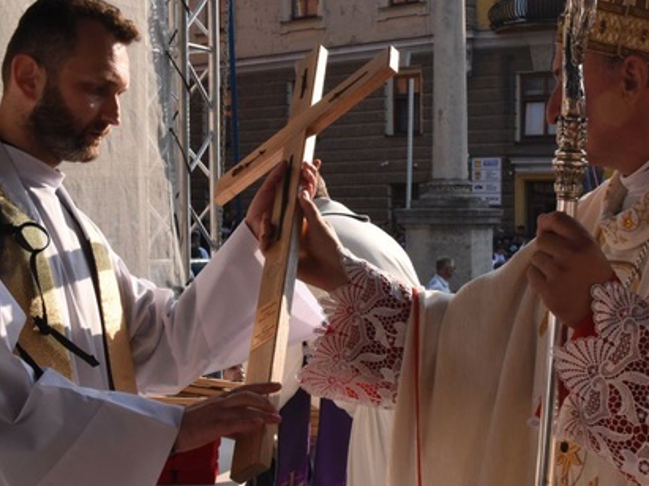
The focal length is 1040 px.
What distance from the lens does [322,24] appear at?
2503 centimetres

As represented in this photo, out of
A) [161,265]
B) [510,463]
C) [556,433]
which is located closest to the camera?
[556,433]

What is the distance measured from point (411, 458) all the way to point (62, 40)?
1.22m

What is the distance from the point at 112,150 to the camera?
500cm

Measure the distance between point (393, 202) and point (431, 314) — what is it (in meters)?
22.1

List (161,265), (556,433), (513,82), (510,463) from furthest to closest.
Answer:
(513,82), (161,265), (510,463), (556,433)

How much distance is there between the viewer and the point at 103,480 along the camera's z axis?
6.29 ft

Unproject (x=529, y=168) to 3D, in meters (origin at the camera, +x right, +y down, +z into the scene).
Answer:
(4.53, -1.66, 22.63)

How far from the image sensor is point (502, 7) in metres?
22.5

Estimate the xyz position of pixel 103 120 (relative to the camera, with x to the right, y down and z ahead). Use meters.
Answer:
(-0.49, -0.27, 2.37)

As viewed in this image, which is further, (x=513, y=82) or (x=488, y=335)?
(x=513, y=82)

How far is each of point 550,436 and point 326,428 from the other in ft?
7.84

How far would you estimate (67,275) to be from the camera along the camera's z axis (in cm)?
233

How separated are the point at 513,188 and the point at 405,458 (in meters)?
20.7

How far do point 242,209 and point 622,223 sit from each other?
19511mm

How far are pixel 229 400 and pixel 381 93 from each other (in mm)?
22511

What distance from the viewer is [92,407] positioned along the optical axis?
6.32 ft

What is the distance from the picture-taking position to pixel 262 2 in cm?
2583

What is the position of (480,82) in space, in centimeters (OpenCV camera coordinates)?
(354, -363, 2334)

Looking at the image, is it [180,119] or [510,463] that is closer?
[510,463]

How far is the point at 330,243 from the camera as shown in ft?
8.06

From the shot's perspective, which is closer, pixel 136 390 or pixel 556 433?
pixel 556 433

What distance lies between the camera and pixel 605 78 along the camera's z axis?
7.17 feet
